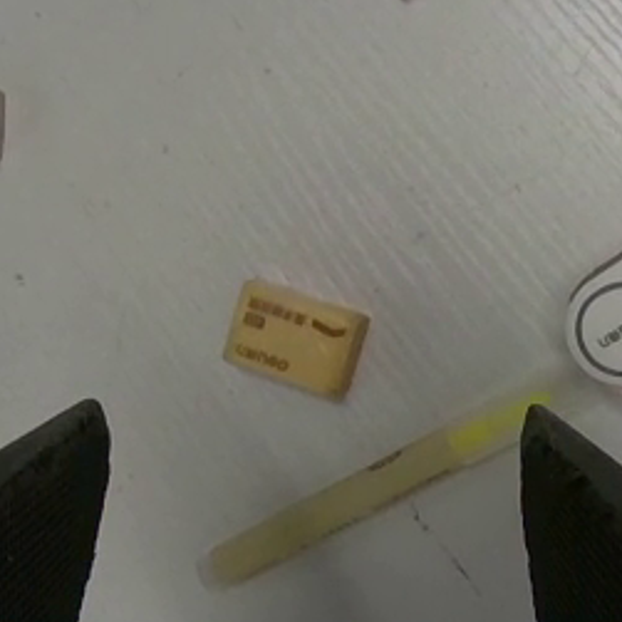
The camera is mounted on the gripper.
- From this photo, how wide is the tan eraser at (298, 340)?
- 0.022 m
- How far back from the lens is the tan eraser at (298, 340)?
- 0.248 m
- Compute the real length of the tan eraser at (298, 340).
- 0.035 m
